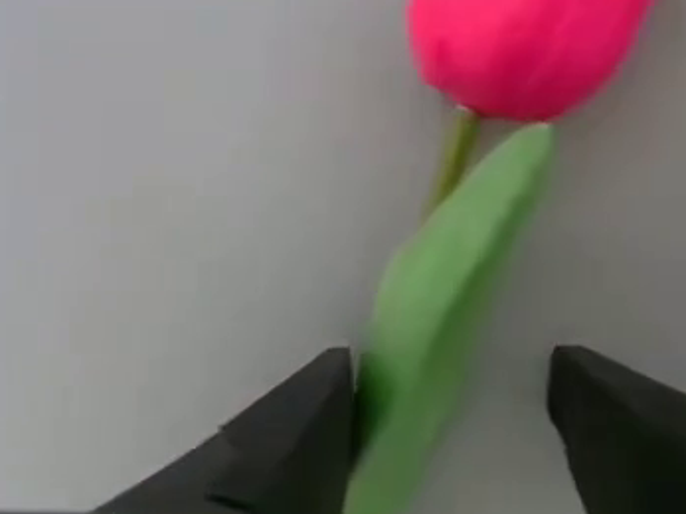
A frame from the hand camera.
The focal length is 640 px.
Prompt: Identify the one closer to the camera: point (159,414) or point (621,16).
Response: point (621,16)

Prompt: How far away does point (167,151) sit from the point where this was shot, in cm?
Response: around 11.1 cm

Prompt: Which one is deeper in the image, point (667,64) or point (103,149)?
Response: point (103,149)

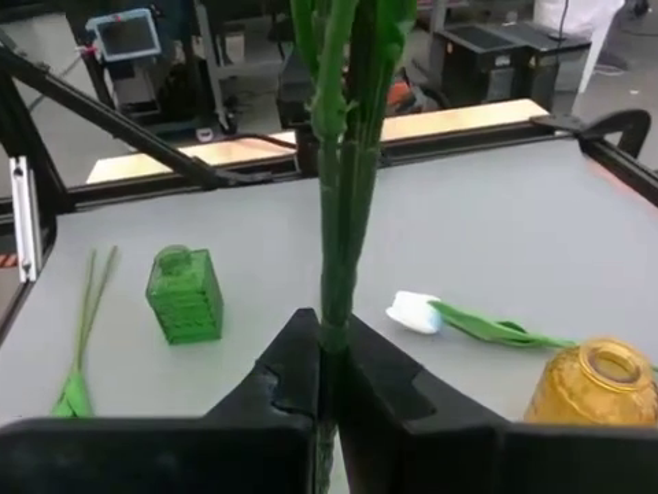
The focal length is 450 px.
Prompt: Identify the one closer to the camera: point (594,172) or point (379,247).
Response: point (379,247)

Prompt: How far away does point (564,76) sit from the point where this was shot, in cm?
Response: around 220.9 cm

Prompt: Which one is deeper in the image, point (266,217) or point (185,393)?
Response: point (266,217)

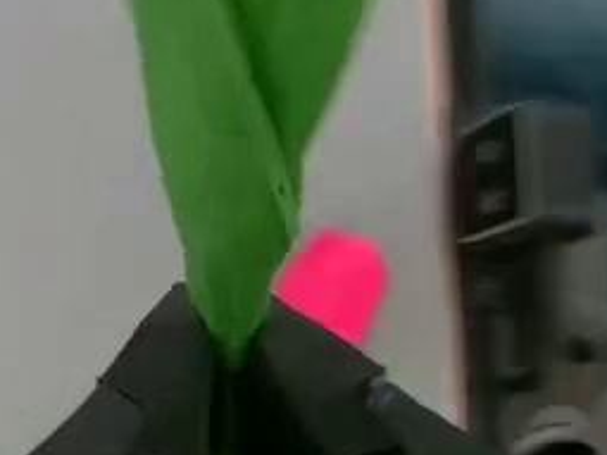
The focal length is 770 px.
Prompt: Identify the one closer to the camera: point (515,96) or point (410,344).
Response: point (410,344)

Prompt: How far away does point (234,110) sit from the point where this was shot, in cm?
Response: around 8.5 cm

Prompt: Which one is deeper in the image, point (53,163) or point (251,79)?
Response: point (53,163)

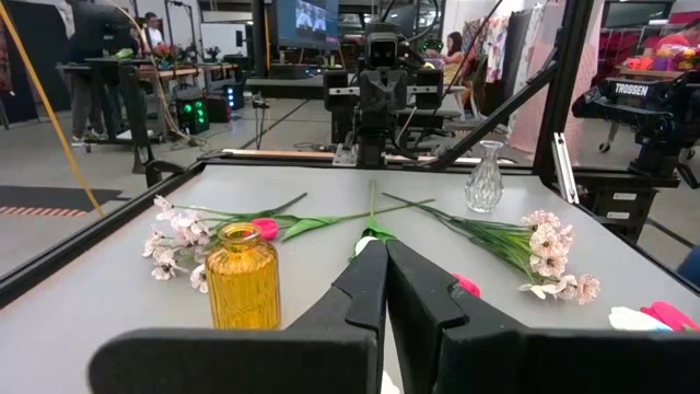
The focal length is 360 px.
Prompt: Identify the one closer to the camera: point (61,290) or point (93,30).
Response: point (61,290)

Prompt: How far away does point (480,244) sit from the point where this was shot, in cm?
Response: around 48.6 cm

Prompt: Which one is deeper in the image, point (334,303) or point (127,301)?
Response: point (127,301)

